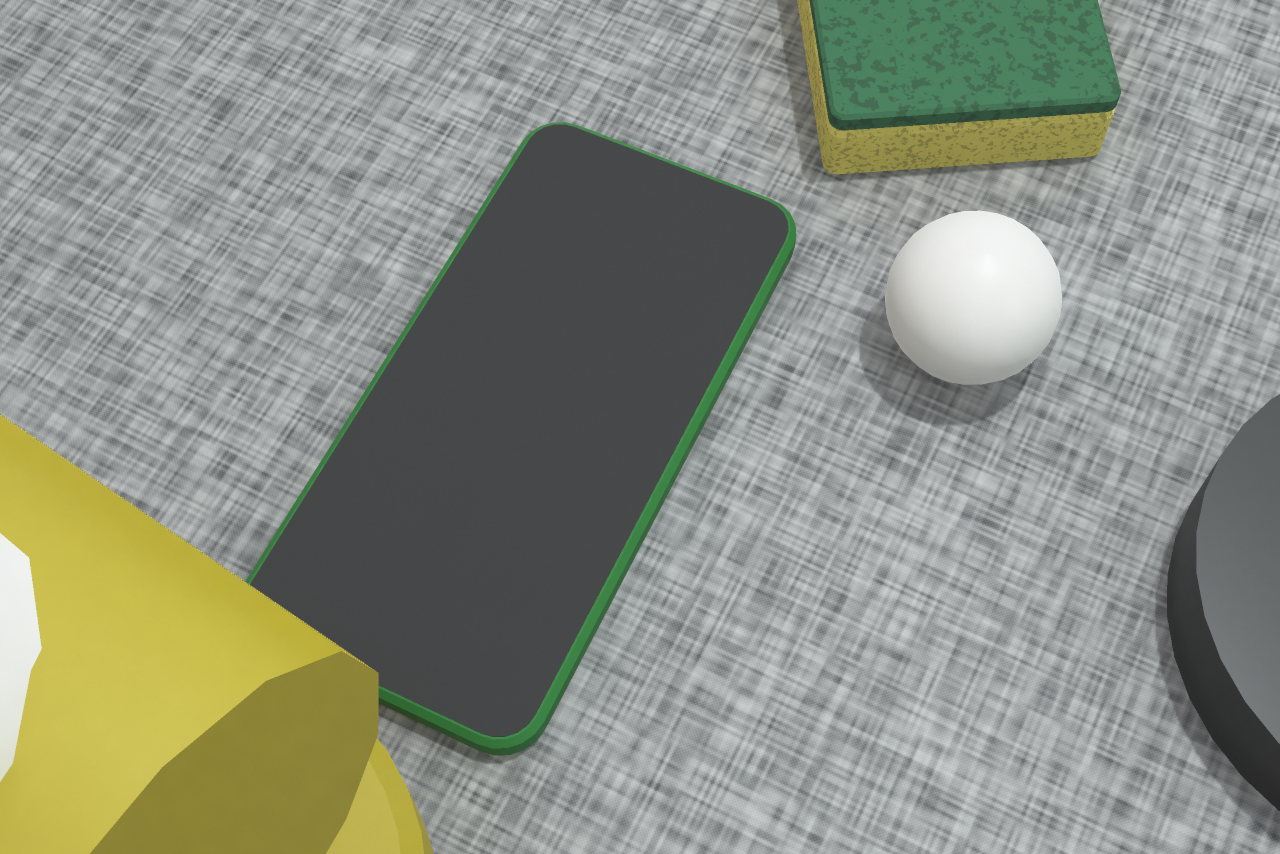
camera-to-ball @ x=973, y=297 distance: 377mm
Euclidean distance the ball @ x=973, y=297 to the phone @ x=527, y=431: 104mm
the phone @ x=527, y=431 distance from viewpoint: 395mm
